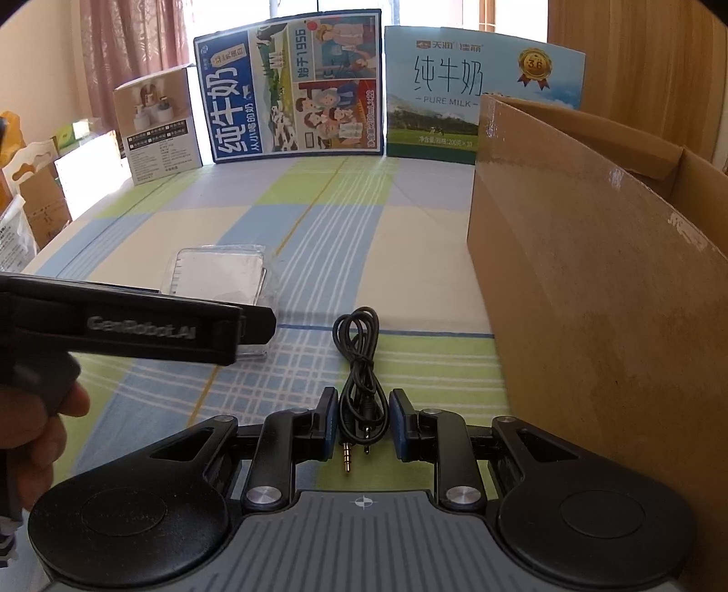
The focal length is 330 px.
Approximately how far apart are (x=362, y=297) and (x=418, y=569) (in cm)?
19.7

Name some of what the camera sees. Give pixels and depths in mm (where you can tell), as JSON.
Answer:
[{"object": "blue milk carton", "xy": [291, 91], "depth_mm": 391}, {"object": "green milk carton", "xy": [437, 105], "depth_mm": 379}, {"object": "small white product box", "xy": [159, 123], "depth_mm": 400}, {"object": "case", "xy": [219, 269], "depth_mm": 198}, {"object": "black audio cable", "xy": [360, 360]}, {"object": "open cardboard box", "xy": [592, 283], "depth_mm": 81}]

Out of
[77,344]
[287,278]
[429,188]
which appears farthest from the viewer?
[429,188]

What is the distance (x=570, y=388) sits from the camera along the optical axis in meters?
0.094

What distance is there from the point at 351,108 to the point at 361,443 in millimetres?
428

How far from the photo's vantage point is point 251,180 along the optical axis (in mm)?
404

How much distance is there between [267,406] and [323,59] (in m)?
0.427

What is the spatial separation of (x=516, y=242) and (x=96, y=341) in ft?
0.562

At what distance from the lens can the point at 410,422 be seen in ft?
0.322

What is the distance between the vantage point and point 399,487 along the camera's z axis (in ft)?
0.449

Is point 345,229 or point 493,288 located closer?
point 493,288

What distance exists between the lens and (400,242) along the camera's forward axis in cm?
27.9

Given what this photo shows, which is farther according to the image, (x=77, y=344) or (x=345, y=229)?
(x=345, y=229)

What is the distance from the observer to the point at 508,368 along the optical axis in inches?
6.42

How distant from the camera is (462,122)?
0.385 meters

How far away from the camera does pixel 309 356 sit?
0.195 m

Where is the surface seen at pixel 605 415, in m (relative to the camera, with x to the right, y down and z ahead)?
(0.065, 0.026, 0.072)

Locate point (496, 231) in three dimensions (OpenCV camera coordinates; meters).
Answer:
(0.077, -0.049, 0.181)
